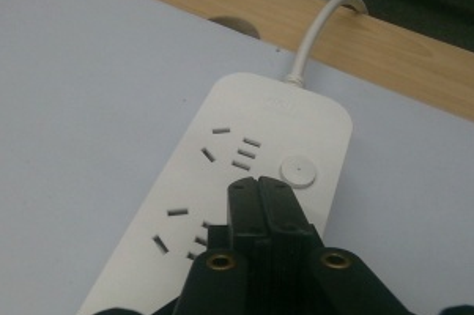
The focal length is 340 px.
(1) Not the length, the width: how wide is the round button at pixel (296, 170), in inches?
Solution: About 0.5 inches, judging by the image.
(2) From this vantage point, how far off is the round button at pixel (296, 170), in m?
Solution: Its depth is about 0.134 metres.
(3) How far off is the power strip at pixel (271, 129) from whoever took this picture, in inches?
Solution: About 5.7 inches from the camera.
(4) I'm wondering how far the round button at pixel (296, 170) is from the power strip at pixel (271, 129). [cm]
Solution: Looks like 2.2 centimetres.
